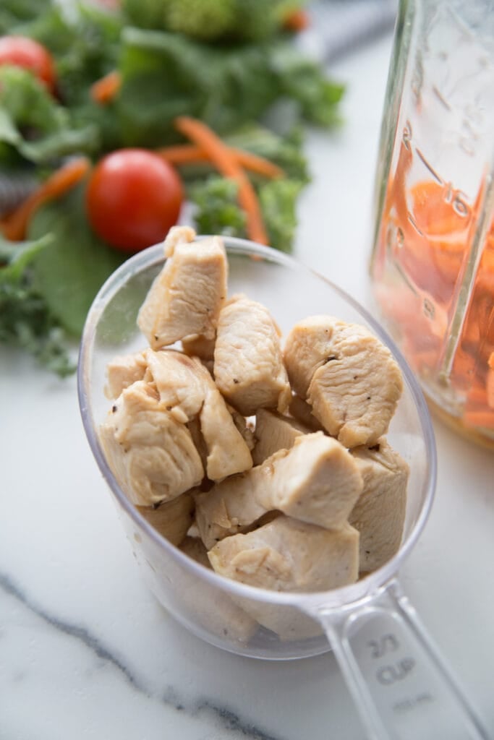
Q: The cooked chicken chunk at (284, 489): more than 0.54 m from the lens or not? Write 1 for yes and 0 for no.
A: 0
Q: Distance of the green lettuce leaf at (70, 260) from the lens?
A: 32.2 cm
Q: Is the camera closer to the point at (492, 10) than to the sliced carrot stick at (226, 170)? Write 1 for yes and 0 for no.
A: 1
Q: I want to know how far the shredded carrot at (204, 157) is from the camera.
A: 34.4 cm
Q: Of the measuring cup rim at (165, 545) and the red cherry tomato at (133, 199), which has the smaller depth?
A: The measuring cup rim
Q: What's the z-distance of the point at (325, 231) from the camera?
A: 33.5 cm
